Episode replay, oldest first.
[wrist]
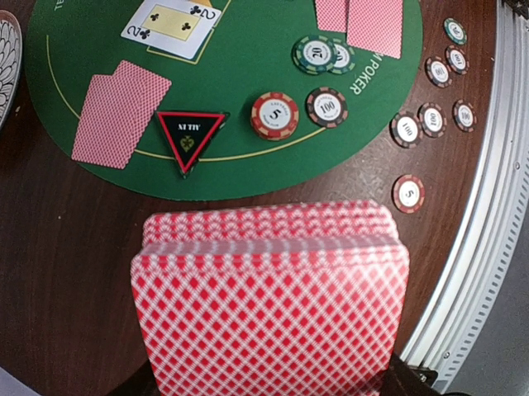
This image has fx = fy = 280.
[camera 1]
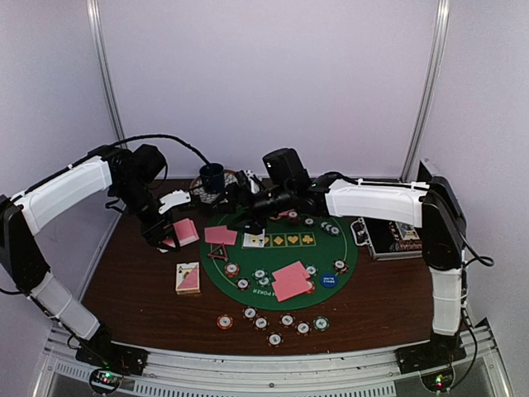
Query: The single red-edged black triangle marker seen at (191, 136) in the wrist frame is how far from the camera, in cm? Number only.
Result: 22.6
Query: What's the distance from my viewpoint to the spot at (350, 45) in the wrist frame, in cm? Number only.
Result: 24.5
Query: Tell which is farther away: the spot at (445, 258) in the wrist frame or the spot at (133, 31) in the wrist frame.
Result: spot at (445, 258) in the wrist frame
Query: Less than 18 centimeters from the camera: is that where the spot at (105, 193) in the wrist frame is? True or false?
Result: false
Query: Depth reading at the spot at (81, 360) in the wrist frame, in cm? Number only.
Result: 23.8
